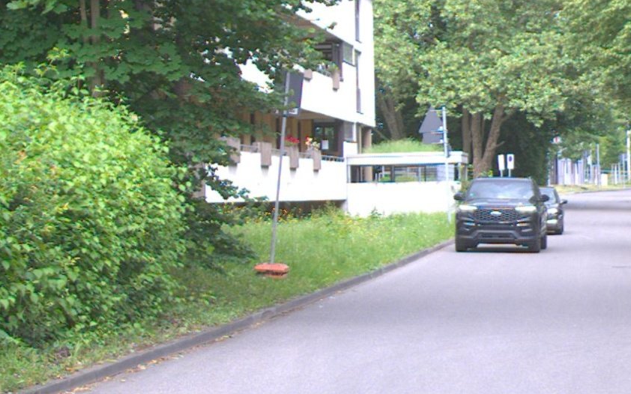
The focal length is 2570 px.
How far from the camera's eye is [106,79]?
2831 centimetres

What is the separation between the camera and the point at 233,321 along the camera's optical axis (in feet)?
90.8

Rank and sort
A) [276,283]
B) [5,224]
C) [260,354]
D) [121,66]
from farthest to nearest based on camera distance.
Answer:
1. [276,283]
2. [121,66]
3. [260,354]
4. [5,224]

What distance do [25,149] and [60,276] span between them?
1096mm

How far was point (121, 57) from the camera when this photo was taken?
28.4 meters

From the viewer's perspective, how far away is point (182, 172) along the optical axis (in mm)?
25975

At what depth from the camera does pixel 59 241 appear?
2056 cm

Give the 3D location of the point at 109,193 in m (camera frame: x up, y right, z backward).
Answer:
(0.03, -1.80, -22.54)

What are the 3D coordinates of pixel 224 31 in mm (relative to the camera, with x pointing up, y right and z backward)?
(1866, -1034, -29131)

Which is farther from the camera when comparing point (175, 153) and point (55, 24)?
point (55, 24)

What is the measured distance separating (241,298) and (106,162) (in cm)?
902

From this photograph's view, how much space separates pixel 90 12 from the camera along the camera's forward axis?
27954mm

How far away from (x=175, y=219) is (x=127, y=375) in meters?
4.16

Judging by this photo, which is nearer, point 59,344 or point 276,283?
point 59,344

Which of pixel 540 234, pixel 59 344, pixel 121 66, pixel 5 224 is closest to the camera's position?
pixel 5 224

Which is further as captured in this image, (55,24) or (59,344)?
(55,24)

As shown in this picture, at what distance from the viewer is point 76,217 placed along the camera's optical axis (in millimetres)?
20761

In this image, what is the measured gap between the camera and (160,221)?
80.7 ft

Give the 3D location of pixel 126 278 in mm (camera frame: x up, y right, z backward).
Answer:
(-728, -1704, -23208)

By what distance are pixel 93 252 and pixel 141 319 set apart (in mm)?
2143

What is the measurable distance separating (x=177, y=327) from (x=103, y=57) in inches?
168

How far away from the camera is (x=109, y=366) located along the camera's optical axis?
2106cm

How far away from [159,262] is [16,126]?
134 inches
